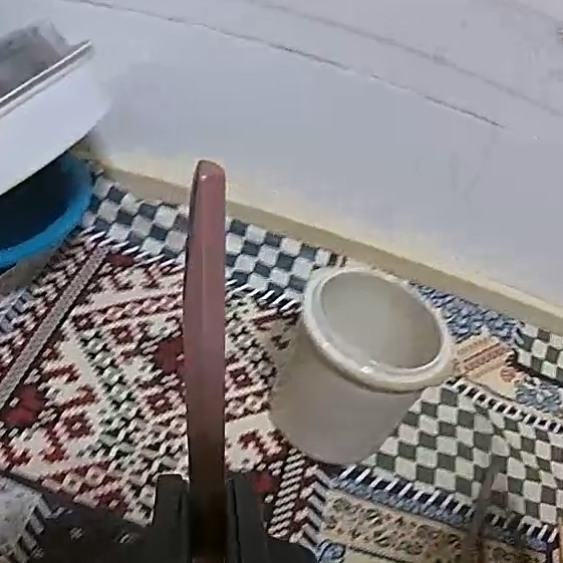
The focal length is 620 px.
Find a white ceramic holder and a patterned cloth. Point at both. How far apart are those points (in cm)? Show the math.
White ceramic holder: at (360, 364), depth ≈ 31.4 cm
Patterned cloth: at (88, 375), depth ≈ 38.8 cm
Gap in the image plane ≈ 15.5 cm
Depth gap = 38.8 − 31.4 = 7.4 cm
Total distance = √(gap in the image plane² + depth gap²) = √(15.5² + 7.4²) = 17.2 cm
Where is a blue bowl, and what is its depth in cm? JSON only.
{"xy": [7, 234], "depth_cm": 39.2}
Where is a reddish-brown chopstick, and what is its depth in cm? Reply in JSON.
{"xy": [206, 334], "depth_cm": 10.6}
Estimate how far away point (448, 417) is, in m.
0.424
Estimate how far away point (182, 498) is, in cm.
10.8
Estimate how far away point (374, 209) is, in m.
0.478
